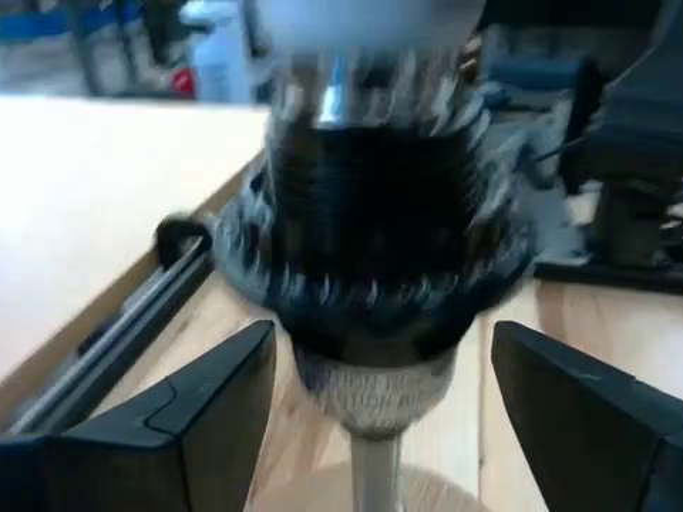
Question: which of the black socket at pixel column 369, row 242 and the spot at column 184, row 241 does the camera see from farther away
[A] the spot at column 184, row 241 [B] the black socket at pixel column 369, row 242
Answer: [A] the spot at column 184, row 241

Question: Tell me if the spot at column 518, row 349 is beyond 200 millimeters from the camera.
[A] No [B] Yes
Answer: [A] No

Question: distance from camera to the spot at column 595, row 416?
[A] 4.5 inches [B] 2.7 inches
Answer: [B] 2.7 inches

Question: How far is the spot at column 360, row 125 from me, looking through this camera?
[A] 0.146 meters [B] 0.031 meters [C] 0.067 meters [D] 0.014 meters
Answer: [C] 0.067 meters

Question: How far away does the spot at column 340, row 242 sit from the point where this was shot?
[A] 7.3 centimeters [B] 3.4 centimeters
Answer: [A] 7.3 centimeters

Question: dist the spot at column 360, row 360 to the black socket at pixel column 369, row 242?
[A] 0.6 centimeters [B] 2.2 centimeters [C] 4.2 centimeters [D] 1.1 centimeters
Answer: [B] 2.2 centimeters

